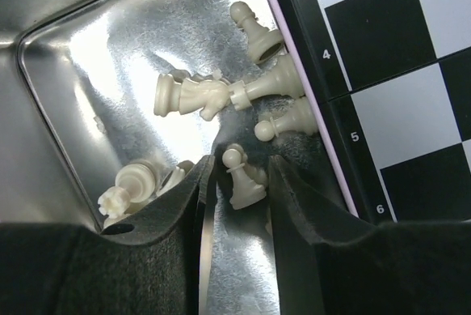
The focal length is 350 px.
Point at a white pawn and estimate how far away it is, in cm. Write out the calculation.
Pixel: (266, 40)
Edges: (247, 4), (270, 57)
Apparent size = sqrt((270 - 247)^2 + (57 - 4)^2) = 58 px
Actual size ≈ 2.3 cm
Distance = focal length * actual size / apparent size = 350 * 2.3 / 58 = 13.9 cm
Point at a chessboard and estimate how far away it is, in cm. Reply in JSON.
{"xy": [444, 6], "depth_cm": 12.1}
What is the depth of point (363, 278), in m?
0.040
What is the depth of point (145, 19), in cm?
14.5
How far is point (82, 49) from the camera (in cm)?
15.1
